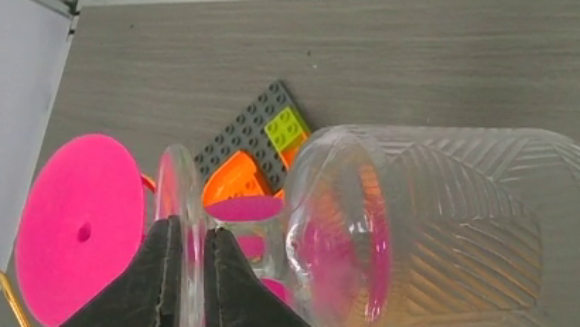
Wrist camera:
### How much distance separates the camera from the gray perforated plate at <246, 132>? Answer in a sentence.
The gray perforated plate at <246, 132> is at a depth of 0.62 metres.

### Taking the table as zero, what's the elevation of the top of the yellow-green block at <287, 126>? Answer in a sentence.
Measured up from the table, the highest point of the yellow-green block at <287, 126> is at 0.03 metres.

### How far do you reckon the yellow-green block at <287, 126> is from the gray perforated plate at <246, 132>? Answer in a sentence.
The 3D distance between the yellow-green block at <287, 126> and the gray perforated plate at <246, 132> comes to 0.06 metres.

